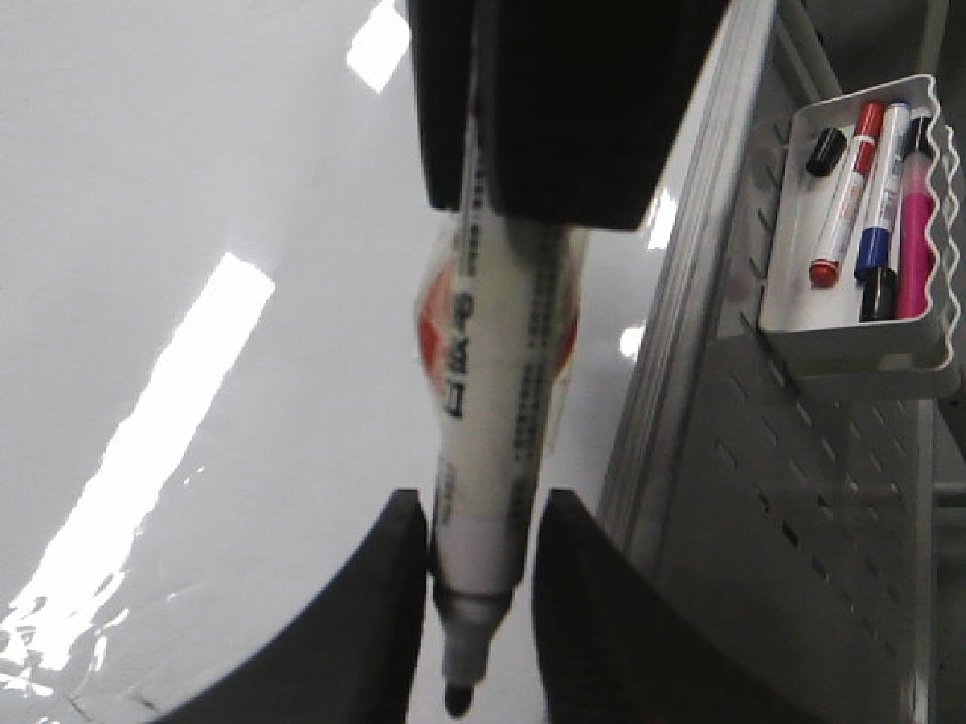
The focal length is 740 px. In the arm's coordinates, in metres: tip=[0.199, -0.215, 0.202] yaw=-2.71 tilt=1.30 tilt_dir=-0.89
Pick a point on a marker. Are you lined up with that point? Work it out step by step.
Marker: at (836, 230)
Going straight down, the gripper lands at: (481, 543)
Error right in the picture ~ 0.073 m
Error up in the picture ~ 0.321 m
Picture right, in the arm's axes = (cos(yaw), sin(yaw)) = (cos(-2.71), sin(-2.71)) = (-0.908, -0.418)
Picture up, in the arm's axes = (-sin(yaw), cos(yaw)) = (0.418, -0.908)
Move = error right * picture right + error up * picture up = 0.073 * (-0.908, -0.418) + 0.321 * (0.418, -0.908) = (0.068, -0.322) m
New position = tip + move = (0.199, -0.215) + (0.068, -0.322) = (0.267, -0.537) m
Distance to move = sqrt(0.068**2 + (-0.322)**2) = 0.329 m
Lined up (within 0.02 m)? 0.329 >= 0.02, so no
